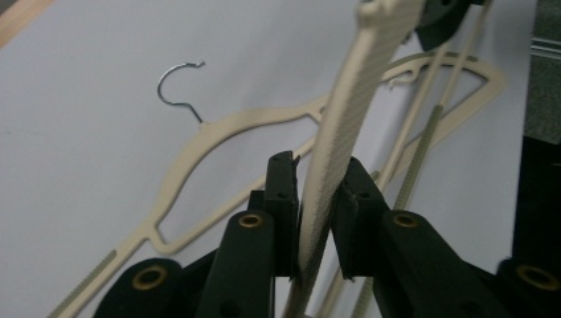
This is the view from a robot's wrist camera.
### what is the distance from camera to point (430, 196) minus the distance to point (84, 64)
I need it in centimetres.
-9.5 cm

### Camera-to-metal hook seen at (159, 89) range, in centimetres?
26.2 cm

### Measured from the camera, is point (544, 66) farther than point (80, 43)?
yep

